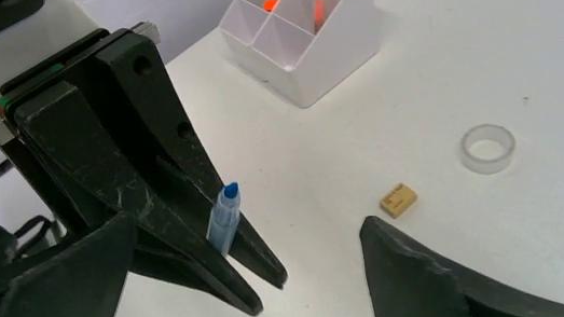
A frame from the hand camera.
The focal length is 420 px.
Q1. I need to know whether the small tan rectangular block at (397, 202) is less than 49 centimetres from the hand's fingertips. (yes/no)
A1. yes

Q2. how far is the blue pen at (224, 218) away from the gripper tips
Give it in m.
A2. 0.010 metres

